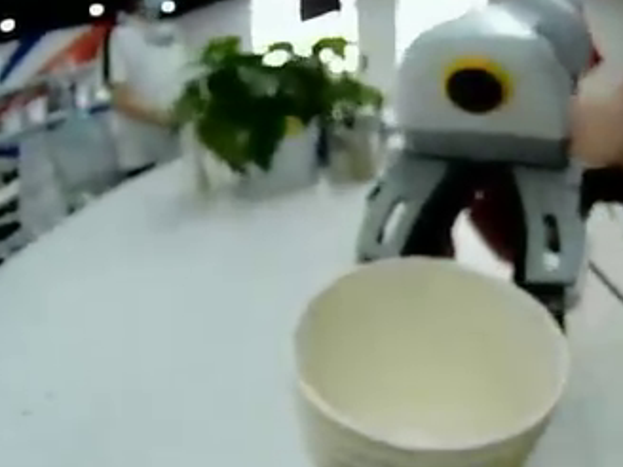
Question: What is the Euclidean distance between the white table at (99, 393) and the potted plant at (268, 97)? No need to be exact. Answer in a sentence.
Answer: From the white table at (99, 393) to the potted plant at (268, 97) it is 49 cm.

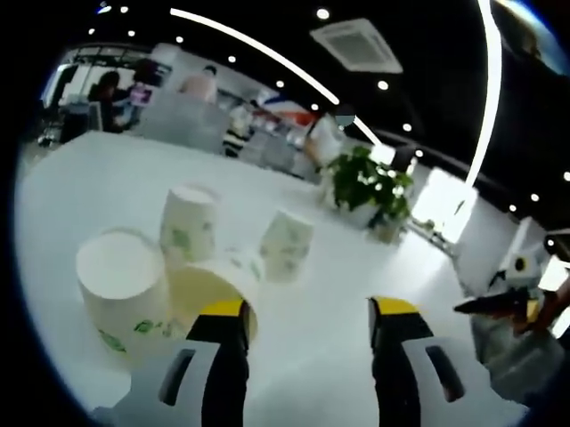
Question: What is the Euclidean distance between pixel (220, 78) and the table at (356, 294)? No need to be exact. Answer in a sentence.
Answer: From pixel (220, 78) to the table at (356, 294) it is 525 cm.

